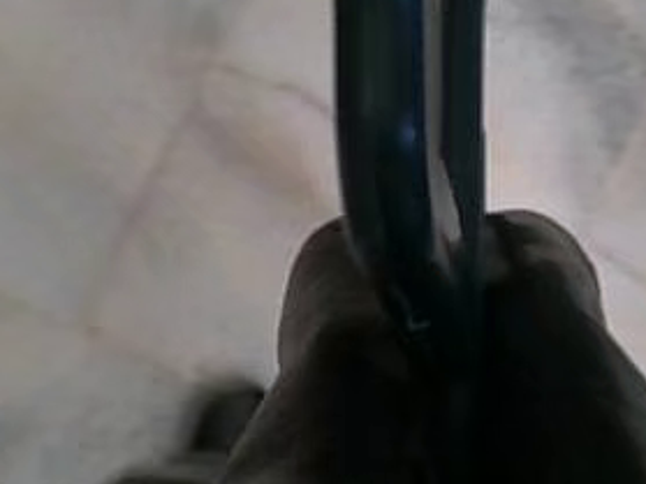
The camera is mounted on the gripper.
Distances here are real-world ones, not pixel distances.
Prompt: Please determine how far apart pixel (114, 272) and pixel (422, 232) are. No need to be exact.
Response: 23 inches

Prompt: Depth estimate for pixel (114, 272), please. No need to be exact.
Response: 25 inches

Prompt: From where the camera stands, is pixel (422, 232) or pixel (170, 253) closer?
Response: pixel (422, 232)

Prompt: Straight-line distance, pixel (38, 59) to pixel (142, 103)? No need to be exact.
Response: 3 inches

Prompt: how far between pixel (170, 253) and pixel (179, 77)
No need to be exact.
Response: 5 inches

